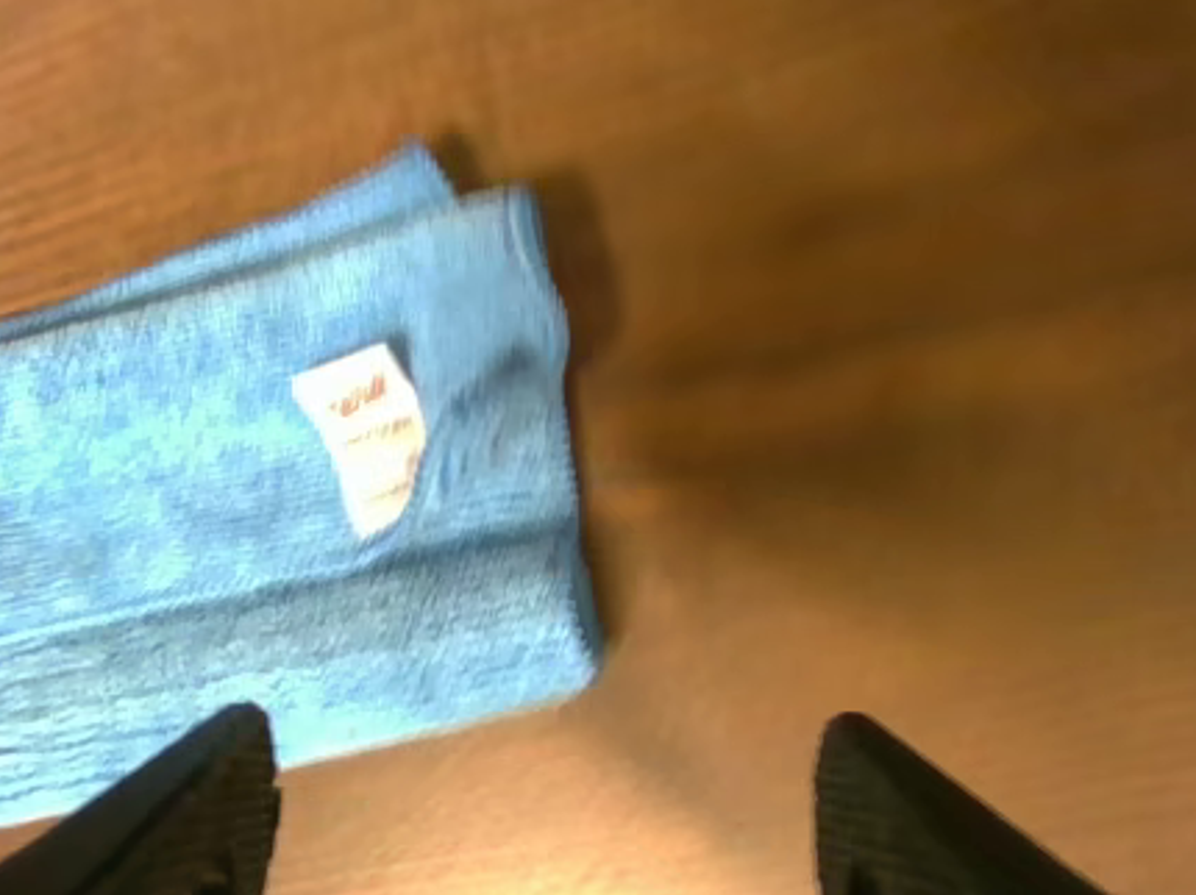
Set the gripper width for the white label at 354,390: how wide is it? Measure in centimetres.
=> Around 2 centimetres.
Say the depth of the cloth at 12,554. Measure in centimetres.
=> Around 20 centimetres.
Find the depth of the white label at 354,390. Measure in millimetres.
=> Around 184 millimetres.
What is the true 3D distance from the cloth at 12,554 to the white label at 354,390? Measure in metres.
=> Around 0.09 metres.
